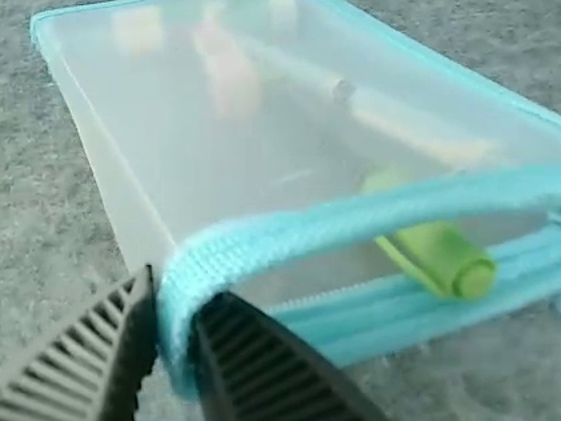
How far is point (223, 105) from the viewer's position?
21.5 cm

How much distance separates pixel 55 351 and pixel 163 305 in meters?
0.025

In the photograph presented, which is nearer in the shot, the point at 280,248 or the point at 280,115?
the point at 280,248

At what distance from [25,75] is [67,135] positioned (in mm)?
39

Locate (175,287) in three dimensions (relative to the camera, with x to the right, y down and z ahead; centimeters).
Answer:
(-2.0, 1.5, 11.5)

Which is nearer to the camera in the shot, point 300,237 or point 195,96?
point 300,237

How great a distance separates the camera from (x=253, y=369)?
0.097 meters

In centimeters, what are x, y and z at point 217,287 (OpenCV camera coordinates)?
(-1.2, 1.5, 11.5)

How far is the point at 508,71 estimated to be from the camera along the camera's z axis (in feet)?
0.746

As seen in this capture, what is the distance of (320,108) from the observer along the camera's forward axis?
0.215m

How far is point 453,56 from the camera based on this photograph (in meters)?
0.231

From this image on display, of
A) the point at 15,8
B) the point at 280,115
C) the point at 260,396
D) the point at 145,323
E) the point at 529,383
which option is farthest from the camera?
the point at 15,8

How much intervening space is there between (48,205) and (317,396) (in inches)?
5.99

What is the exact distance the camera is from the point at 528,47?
232 millimetres

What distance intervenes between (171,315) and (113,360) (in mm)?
20

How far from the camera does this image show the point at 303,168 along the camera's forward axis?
201 mm

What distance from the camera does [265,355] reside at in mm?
100

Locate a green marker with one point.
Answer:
(435, 255)
